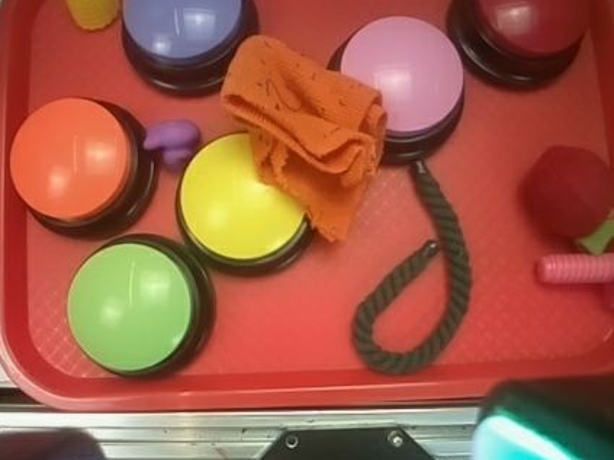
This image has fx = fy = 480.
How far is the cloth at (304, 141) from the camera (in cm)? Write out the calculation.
Physical size ≈ 8.4 cm
Endpoints: (220, 98), (373, 176)
Size in the image = sqrt((373 - 220)^2 + (176 - 98)^2) = 172 px
Depth = focal length * physical size / size in the image = 480 * 8.4 / 172 = 23.4 cm
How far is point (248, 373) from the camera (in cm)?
28.8
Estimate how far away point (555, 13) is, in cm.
26.6
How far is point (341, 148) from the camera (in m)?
0.237
